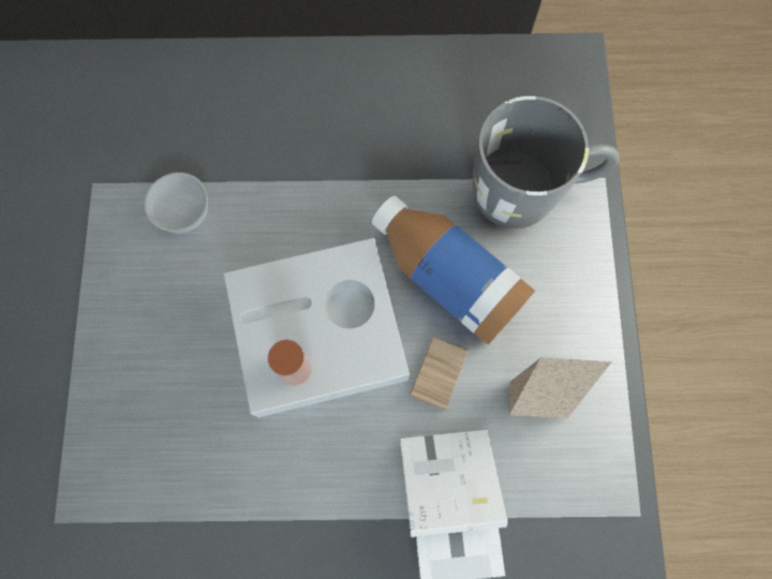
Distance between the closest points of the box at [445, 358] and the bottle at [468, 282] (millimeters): 14
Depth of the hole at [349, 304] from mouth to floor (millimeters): 24
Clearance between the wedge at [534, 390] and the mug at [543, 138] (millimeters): 127
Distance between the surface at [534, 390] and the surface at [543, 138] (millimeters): 216
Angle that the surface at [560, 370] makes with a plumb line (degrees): 13
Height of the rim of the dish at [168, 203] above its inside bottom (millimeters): 11
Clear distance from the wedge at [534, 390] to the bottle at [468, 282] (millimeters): 32
